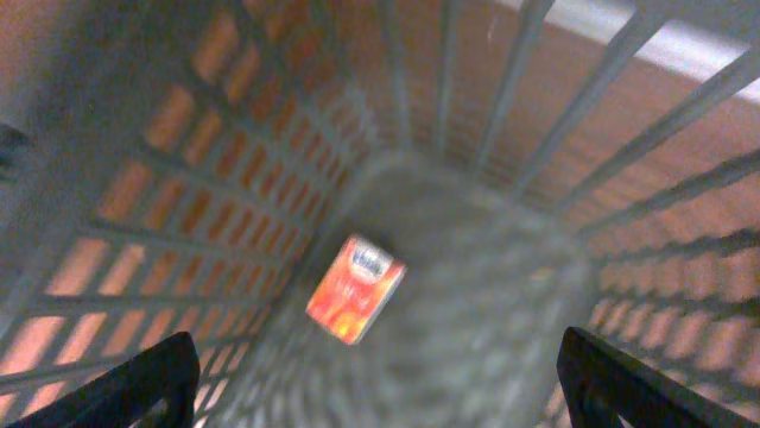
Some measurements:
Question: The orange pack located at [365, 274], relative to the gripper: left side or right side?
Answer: Left.

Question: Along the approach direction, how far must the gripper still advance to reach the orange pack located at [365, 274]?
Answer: Approximately 19.5cm.

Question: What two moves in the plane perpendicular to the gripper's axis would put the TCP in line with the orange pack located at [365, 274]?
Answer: Left 1.3cm / down 11.2cm.

